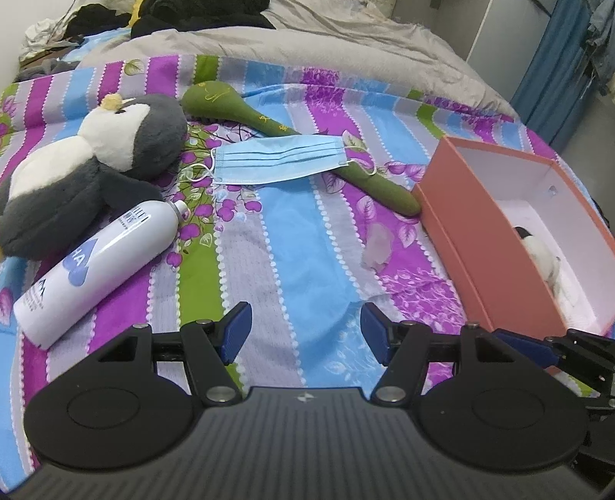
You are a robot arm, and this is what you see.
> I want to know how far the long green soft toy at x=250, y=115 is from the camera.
44 centimeters
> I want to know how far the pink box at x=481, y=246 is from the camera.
28 centimeters
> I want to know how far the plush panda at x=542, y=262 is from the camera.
25 centimeters
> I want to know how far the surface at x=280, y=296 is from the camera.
29 centimeters
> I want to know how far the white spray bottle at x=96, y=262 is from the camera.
23 centimeters
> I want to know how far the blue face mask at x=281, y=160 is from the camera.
38 centimeters
